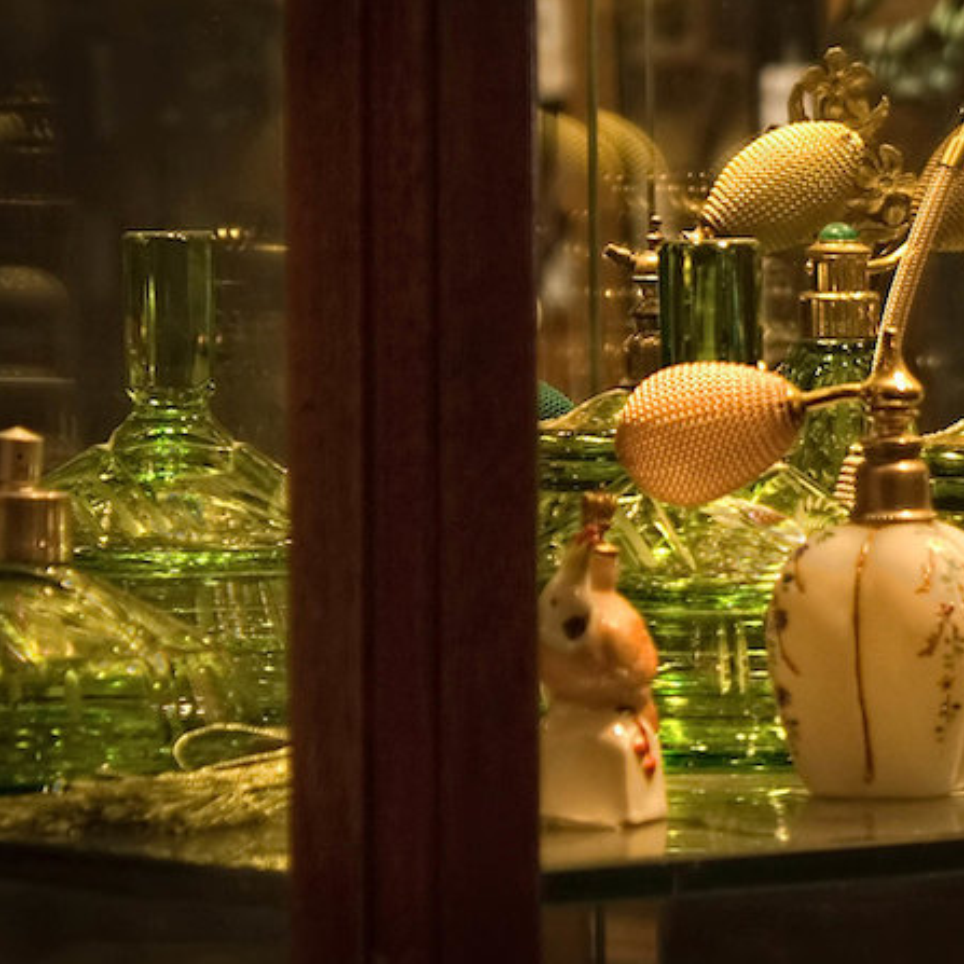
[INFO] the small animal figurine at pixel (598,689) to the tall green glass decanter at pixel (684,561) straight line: 0.1 m
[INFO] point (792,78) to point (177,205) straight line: 0.4 m
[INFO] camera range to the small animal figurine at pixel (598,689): 1.2 m
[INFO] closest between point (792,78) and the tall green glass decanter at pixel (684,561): the tall green glass decanter at pixel (684,561)
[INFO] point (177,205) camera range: 1.2 m
